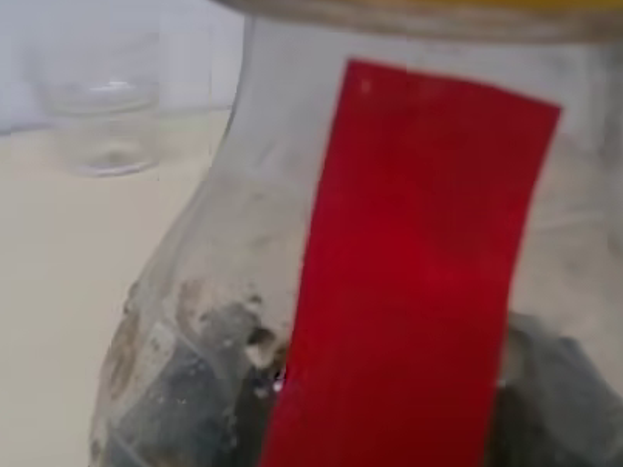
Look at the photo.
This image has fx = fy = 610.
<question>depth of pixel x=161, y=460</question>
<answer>It's roughly 4 in from the lens.</answer>
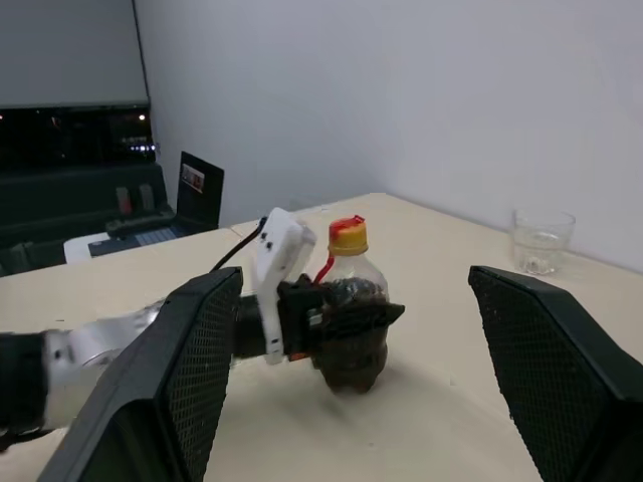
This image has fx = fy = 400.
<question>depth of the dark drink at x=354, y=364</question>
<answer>It's roughly 13 in from the lens.</answer>
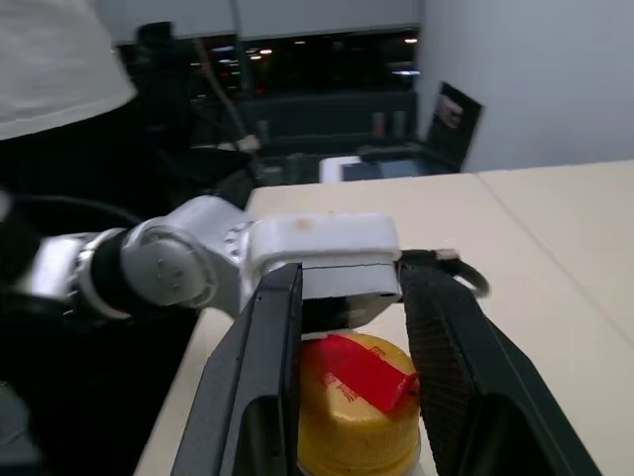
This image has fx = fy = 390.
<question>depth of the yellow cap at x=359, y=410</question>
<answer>It's roughly 3 in from the lens.</answer>
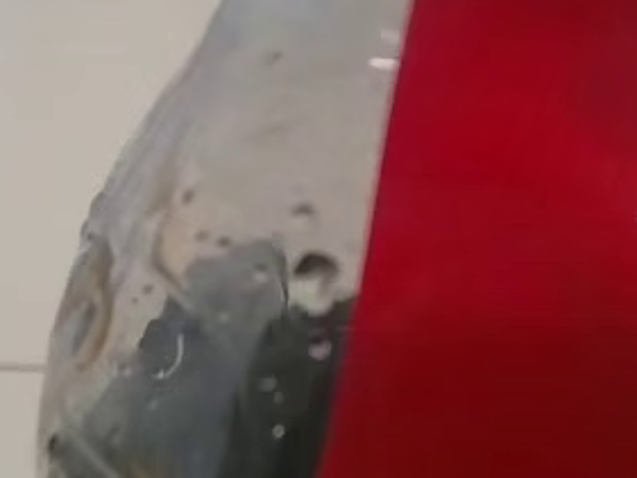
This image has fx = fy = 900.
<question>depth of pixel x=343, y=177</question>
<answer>It's roughly 6 in from the lens.</answer>
